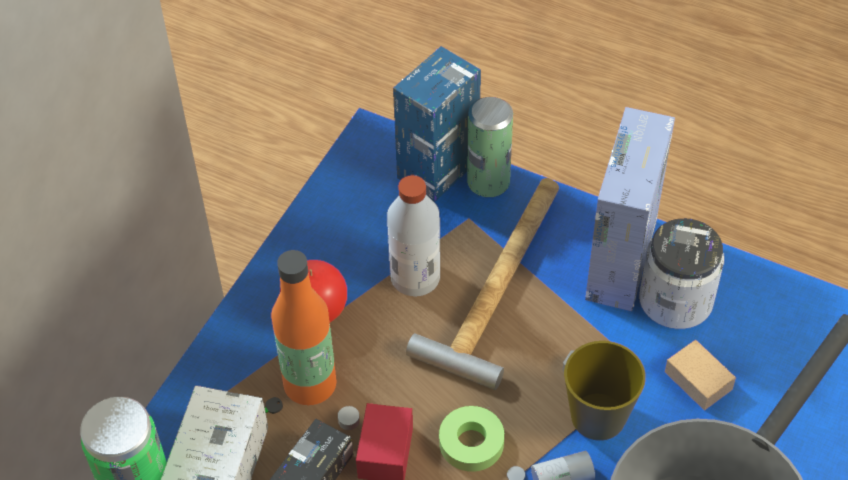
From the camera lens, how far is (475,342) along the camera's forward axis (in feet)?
5.517

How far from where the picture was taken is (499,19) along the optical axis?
295.6cm

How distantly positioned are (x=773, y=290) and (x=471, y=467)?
1.417ft

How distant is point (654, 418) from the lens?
64.56 inches

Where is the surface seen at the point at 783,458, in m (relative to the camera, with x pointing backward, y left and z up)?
(-1.480, -0.360, -0.219)

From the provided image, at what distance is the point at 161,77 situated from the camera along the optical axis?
205.7 cm

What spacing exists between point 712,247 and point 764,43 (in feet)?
4.478

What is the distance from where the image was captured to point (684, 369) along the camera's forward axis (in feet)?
5.400

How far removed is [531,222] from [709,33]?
1288 mm

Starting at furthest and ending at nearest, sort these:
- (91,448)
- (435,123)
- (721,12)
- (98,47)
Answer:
(721,12) > (98,47) > (435,123) > (91,448)

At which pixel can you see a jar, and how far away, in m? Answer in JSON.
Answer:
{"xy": [681, 273], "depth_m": 1.626}

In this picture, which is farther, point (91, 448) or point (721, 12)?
point (721, 12)

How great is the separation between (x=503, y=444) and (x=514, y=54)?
1416 mm

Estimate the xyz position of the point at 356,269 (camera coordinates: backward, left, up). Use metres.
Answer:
(-1.769, 0.081, -0.035)

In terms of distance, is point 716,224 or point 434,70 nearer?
point 434,70

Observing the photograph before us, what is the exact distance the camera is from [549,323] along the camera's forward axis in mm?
1716

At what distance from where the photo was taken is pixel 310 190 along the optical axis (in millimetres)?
1844

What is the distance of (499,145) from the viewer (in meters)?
1.751
